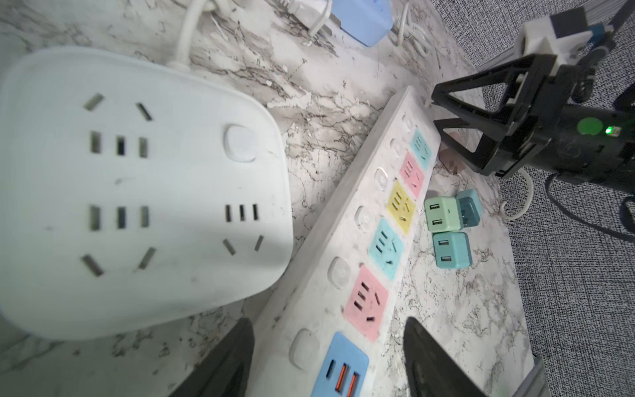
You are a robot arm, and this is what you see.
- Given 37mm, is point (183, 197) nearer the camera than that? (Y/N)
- N
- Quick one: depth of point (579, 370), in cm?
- About 46cm
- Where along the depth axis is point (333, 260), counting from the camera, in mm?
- About 128mm
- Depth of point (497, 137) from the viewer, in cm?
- About 21cm
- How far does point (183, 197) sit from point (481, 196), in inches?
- About 20in
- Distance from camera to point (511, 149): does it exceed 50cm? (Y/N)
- N
